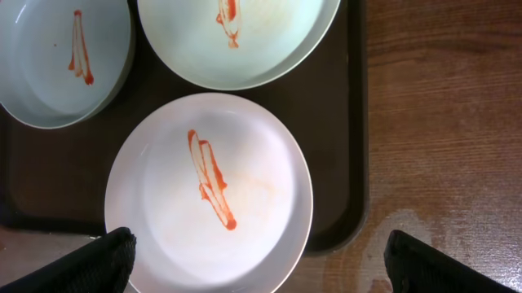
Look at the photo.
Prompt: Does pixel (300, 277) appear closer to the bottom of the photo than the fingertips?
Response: yes

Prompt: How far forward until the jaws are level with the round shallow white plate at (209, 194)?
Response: around 13.4 cm

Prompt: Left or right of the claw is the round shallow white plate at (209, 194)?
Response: left

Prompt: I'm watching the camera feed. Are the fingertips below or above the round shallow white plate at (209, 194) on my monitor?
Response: below

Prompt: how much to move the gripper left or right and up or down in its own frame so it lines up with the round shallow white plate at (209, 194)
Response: 4.7 cm to the left, then 7.4 cm down

